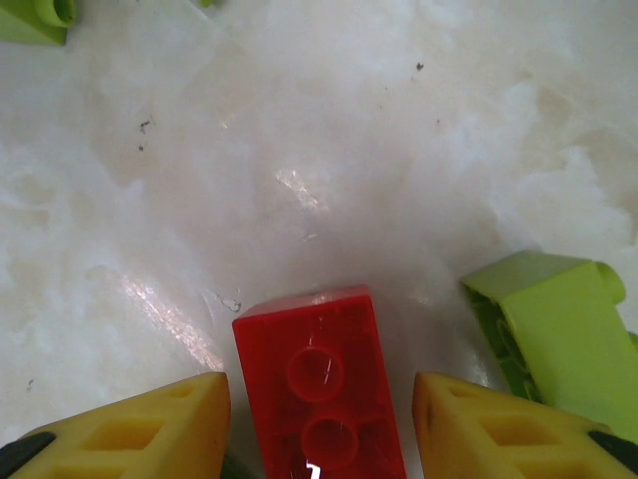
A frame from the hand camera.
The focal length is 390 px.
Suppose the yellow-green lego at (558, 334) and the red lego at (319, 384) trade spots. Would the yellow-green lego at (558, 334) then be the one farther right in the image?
no
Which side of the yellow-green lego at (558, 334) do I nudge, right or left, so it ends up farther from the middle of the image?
left
